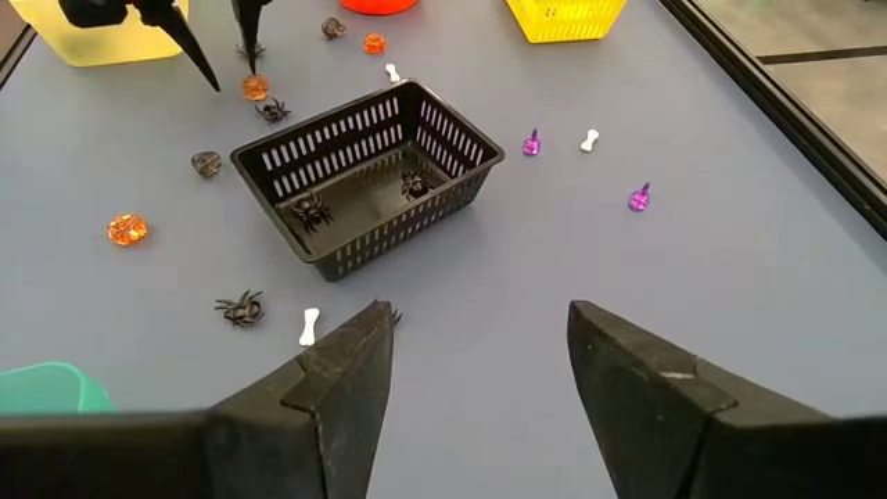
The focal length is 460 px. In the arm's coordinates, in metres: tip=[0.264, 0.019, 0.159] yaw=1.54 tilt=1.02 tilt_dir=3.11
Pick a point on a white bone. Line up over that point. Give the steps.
White bone: pixel (311, 326)
Spot straight below the gripper: (458, 475)
Gap right in the image ≈ -0.091 m
Gap up in the image ≈ 0.082 m
Image right, in the arm's axes = (cos(yaw), sin(yaw)) = (cos(1.54), sin(1.54)) = (0.031, 1.000)
Image up, in the arm's axes = (-sin(yaw), cos(yaw)) = (-1.000, 0.031)
Move = gap right × image right + gap up × image up = -0.091 × (0.031, 1.000) + 0.082 × (-1.000, 0.031) = (-0.085, -0.088) m
New position = tip + move = (0.264, 0.019) + (-0.085, -0.088) = (0.179, -0.069) m
Length of the move = √((-0.085)² + (-0.088)²) = 0.122 m
Already lined up (within 0.02 m)? 0.122 ≥ 0.02, so no
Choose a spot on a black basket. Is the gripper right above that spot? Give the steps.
Black basket: pixel (363, 169)
Spot straight below the gripper: (458, 475)
Gap right in the image ≈ -0.073 m
Gap up in the image ≈ 0.223 m
Image right, in the arm's axes = (cos(yaw), sin(yaw)) = (cos(1.54), sin(1.54)) = (0.031, 1.000)
Image up, in the arm's axes = (-sin(yaw), cos(yaw)) = (-1.000, 0.031)
Move = gap right × image right + gap up × image up = -0.073 × (0.031, 1.000) + 0.223 × (-1.000, 0.031) = (-0.225, -0.066) m
New position = tip + move = (0.264, 0.019) + (-0.225, -0.066) = (0.039, -0.047) m
Length of the move = √((-0.225)² + (-0.066)²) = 0.234 m
Lined up (within 0.02 m)? 0.234 ≥ 0.02, so no
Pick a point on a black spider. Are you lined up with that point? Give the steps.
Black spider: pixel (239, 305)
Spot straight below the gripper: (458, 475)
Gap right in the image ≈ -0.140 m
Gap up in the image ≈ 0.096 m
Image right, in the arm's axes = (cos(yaw), sin(yaw)) = (cos(1.54), sin(1.54)) = (0.031, 1.000)
Image up, in the arm's axes = (-sin(yaw), cos(yaw)) = (-1.000, 0.031)
Move = gap right × image right + gap up × image up = -0.140 × (0.031, 1.000) + 0.096 × (-1.000, 0.031) = (-0.100, -0.137) m
New position = tip + move = (0.264, 0.019) + (-0.100, -0.137) = (0.164, -0.118) m
Length of the move = √((-0.100)² + (-0.137)²) = 0.170 m
Lined up (within 0.02 m)? 0.170 ≥ 0.02, so no
